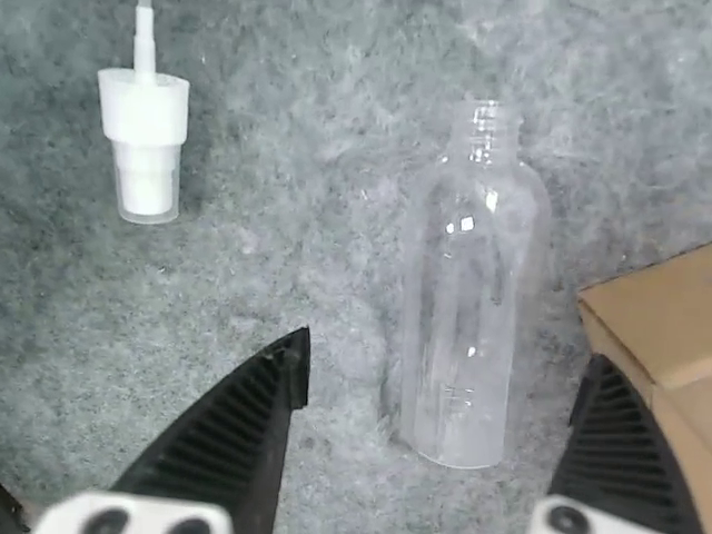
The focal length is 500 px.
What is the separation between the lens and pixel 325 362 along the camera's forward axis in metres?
0.186

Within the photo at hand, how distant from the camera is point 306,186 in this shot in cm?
15.9

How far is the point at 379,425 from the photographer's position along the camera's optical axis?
198 mm

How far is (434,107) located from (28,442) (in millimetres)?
201

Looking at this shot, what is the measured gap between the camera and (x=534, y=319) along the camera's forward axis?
0.592ft

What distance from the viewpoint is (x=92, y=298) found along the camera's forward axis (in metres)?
0.174

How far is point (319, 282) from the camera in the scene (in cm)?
17.2

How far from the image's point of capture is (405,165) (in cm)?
15.7

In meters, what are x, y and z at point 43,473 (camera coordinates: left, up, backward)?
(0.133, -0.084, -0.206)

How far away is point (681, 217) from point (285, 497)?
0.185 m

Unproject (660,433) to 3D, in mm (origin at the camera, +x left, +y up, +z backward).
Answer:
(-54, -30, -92)

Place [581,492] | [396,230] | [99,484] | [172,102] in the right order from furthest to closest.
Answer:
1. [99,484]
2. [396,230]
3. [172,102]
4. [581,492]

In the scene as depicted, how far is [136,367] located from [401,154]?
0.405ft

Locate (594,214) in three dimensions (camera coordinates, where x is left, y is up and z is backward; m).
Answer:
(-0.074, 0.018, -0.164)

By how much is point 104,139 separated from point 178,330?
6.8 cm

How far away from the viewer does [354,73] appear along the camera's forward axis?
0.146 m

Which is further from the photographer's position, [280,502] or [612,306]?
[280,502]

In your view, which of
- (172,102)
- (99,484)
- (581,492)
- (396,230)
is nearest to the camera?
(581,492)

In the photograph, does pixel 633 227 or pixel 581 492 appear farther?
pixel 633 227

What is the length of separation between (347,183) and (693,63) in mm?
108

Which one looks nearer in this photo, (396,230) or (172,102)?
(172,102)

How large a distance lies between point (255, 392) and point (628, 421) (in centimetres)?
7.5

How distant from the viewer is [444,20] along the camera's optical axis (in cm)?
14.1
